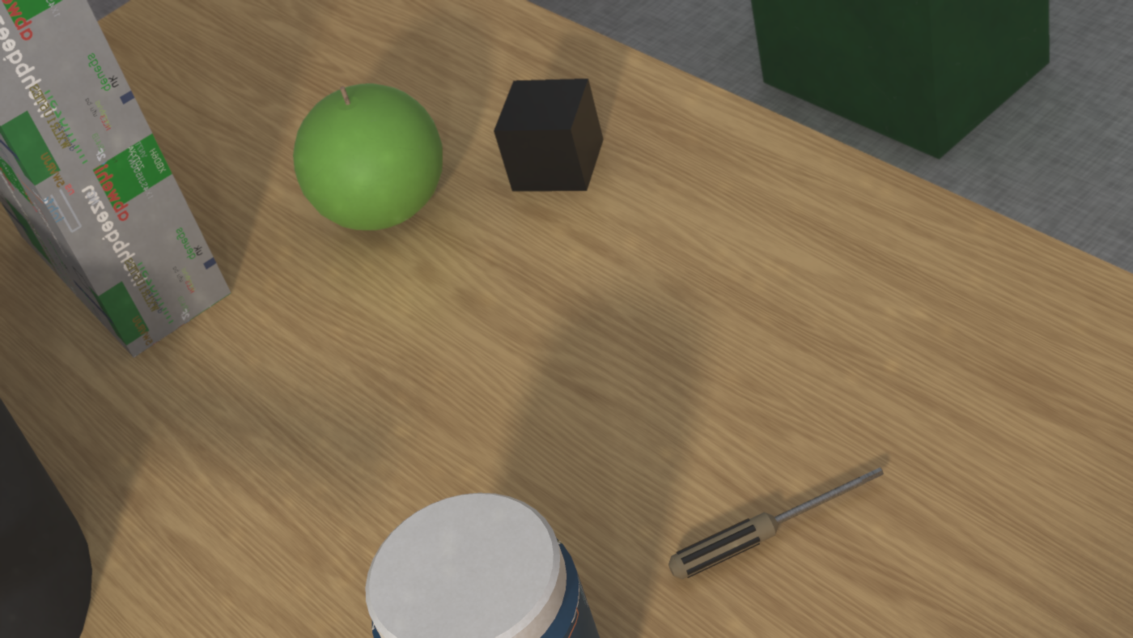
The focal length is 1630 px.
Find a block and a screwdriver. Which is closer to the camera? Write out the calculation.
Block: at (549, 135), depth ≈ 84.6 cm
Screwdriver: at (748, 533), depth ≈ 67.6 cm
Depths: 67.6 < 84.6
Closer to the camera: screwdriver
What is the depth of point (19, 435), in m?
0.710
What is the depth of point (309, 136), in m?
0.842
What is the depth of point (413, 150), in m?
0.839
